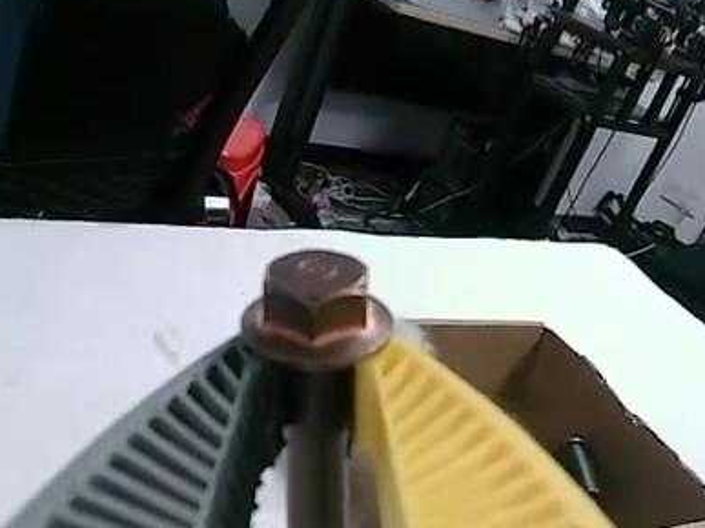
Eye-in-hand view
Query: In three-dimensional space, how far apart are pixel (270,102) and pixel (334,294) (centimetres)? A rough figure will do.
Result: roughly 212 centimetres
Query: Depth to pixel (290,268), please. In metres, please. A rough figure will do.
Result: Close to 0.12 metres.
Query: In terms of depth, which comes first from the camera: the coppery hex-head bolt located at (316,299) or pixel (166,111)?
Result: The coppery hex-head bolt located at (316,299), it seems.
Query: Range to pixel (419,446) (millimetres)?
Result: 93 millimetres, roughly.
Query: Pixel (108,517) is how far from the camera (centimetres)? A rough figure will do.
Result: It's about 9 centimetres away.
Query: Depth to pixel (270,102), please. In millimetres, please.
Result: Roughly 2180 millimetres from the viewpoint.
